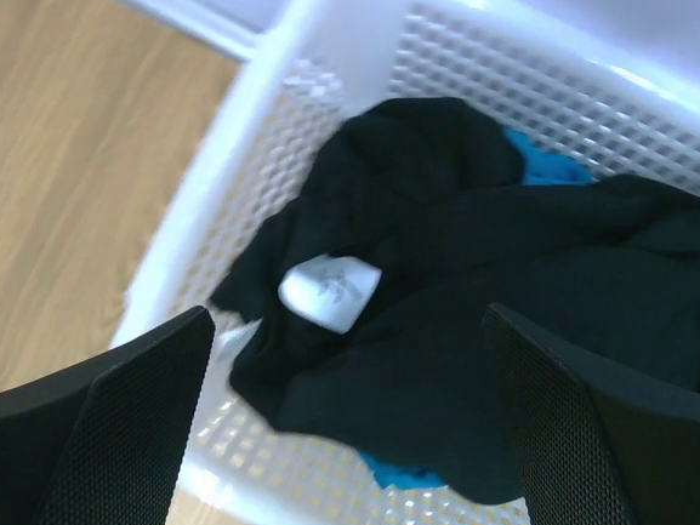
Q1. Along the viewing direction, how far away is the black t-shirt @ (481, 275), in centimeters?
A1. 22.4 centimeters

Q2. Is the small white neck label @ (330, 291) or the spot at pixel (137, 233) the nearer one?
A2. the small white neck label @ (330, 291)

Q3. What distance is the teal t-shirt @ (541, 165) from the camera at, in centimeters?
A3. 27.6 centimeters

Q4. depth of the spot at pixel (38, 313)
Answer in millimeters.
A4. 329 millimeters

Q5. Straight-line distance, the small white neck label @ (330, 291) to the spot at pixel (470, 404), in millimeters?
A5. 89 millimeters

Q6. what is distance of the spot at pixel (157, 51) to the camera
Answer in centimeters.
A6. 32.7 centimeters

